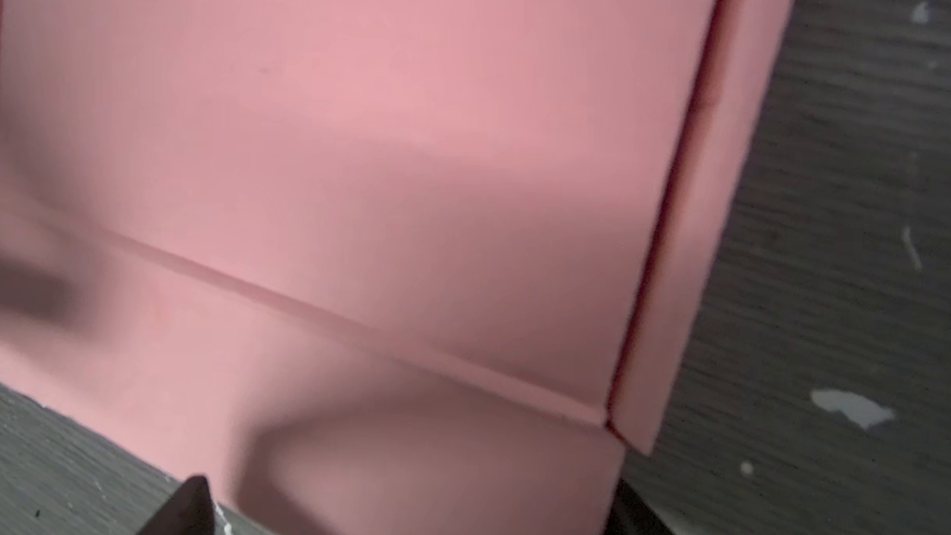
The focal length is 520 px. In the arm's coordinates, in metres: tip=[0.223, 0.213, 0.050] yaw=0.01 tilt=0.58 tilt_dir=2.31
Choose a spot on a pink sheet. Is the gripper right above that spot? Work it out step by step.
Pink sheet: at (340, 34)
Going straight down, the gripper lands at: (397, 501)
Gap right in the image ≈ -0.006 m
Gap up in the image ≈ 0.076 m
Image right, in the arm's axes = (cos(yaw), sin(yaw)) = (cos(0.01), sin(0.01)) = (1.000, 0.010)
Image up, in the arm's axes = (-sin(yaw), cos(yaw)) = (-0.010, 1.000)
Move = gap right × image right + gap up × image up = -0.006 × (1.000, 0.010) + 0.076 × (-0.010, 1.000) = (-0.007, 0.076) m
New position = tip + move = (0.223, 0.213) + (-0.007, 0.076) = (0.216, 0.289) m
Distance to move = √((-0.007)² + 0.076²) = 0.076 m
Lined up (within 0.02 m)? 0.076 ≥ 0.02, so no
